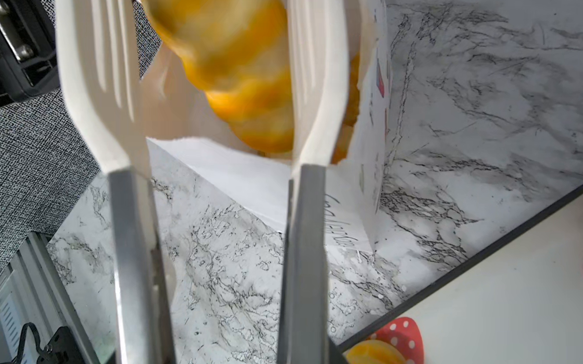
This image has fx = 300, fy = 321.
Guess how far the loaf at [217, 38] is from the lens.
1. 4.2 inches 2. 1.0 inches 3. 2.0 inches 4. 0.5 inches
1. 4.2 inches
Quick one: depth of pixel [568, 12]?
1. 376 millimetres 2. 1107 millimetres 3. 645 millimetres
1. 376 millimetres
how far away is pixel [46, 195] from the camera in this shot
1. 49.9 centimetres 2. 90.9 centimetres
1. 49.9 centimetres
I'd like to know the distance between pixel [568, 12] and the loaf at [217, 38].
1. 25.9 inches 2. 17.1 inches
2. 17.1 inches
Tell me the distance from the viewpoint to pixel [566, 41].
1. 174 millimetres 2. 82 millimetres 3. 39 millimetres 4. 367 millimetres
4. 367 millimetres
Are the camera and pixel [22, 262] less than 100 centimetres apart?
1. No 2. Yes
2. Yes
